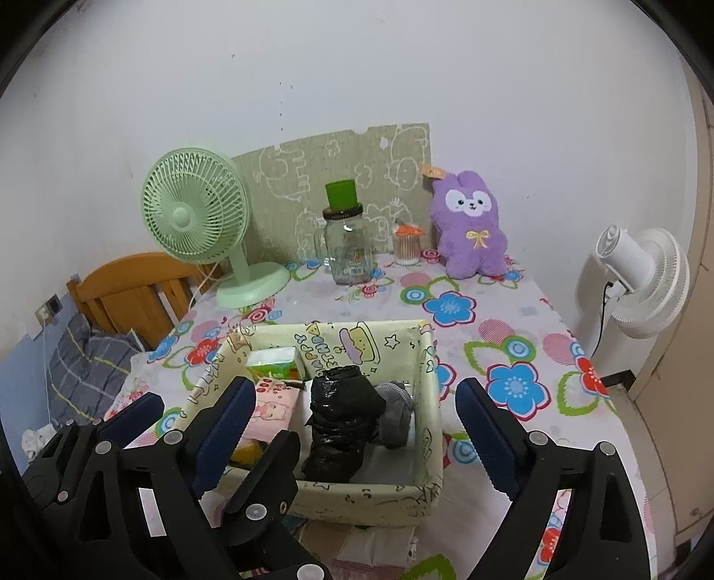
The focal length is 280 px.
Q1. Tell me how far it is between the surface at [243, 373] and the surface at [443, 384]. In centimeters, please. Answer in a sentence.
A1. The 3D distance between the surface at [243, 373] and the surface at [443, 384] comes to 21.6 cm.

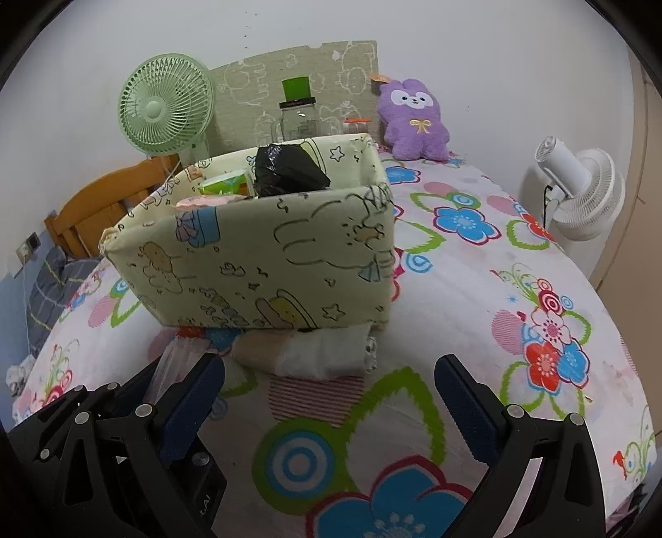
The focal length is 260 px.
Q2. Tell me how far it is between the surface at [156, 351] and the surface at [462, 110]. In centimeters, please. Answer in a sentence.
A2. The 3D distance between the surface at [156, 351] and the surface at [462, 110] comes to 74.6 cm.

